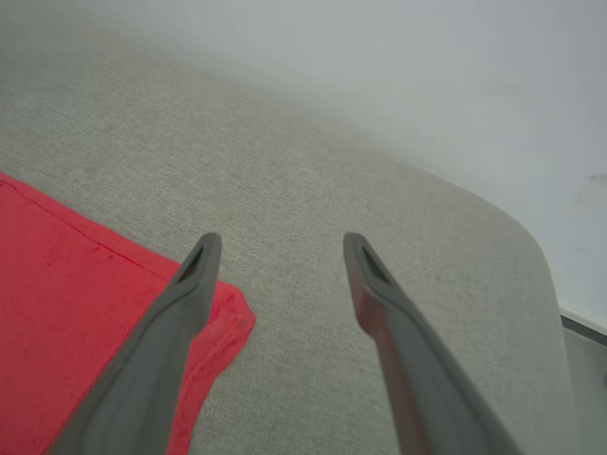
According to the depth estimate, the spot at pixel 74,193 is 0.225 meters from the camera.
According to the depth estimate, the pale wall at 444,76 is 0.438 meters from the camera.
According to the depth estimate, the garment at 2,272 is 0.183 meters from the camera.
